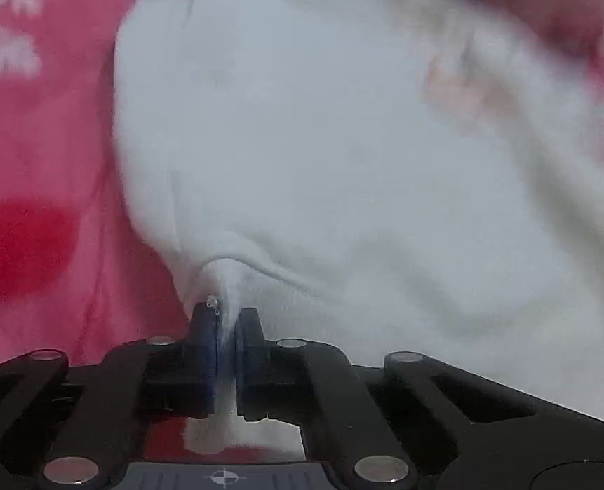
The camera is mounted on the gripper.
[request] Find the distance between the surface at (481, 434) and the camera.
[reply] 71 mm
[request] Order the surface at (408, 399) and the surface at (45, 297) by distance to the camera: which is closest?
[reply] the surface at (408, 399)
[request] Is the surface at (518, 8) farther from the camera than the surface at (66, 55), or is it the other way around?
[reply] the surface at (518, 8)
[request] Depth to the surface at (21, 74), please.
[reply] 221 mm
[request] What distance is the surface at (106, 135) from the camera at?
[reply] 222 mm
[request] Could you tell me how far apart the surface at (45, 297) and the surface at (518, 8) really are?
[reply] 722 mm
